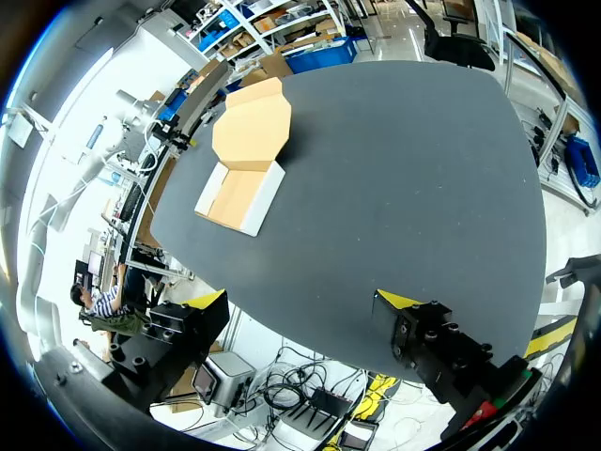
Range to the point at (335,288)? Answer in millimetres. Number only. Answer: 262
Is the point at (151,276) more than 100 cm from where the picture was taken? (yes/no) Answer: yes
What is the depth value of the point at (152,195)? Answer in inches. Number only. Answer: 48.7
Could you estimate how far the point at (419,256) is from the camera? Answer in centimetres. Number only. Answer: 22.3
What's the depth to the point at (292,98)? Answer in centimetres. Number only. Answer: 48.4
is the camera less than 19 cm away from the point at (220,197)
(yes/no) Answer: no
